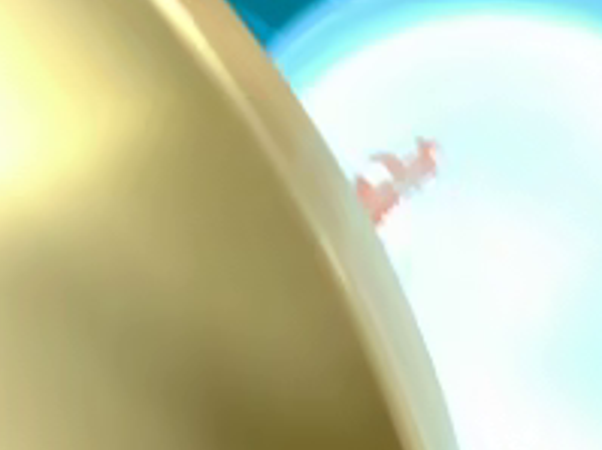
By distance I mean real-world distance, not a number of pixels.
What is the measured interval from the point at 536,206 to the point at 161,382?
19.0 centimetres

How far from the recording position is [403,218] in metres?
0.280

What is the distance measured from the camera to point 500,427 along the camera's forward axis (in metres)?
0.274

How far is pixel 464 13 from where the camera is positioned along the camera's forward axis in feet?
0.906

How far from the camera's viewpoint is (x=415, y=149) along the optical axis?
28.2 centimetres

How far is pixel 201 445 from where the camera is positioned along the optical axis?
12.0cm

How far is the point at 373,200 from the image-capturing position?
278 millimetres

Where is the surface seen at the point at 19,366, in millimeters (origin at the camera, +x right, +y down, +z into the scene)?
(-34, 18, 131)

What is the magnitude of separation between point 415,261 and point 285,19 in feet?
0.258

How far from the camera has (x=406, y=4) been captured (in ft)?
0.889

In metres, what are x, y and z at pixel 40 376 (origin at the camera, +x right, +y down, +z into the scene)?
(-0.032, 0.019, 0.129)

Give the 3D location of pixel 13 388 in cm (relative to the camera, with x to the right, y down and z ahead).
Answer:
(-3.5, 2.1, 13.2)

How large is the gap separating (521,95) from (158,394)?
0.194 meters

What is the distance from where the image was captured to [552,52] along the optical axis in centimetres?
28.3

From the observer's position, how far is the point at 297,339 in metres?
0.109
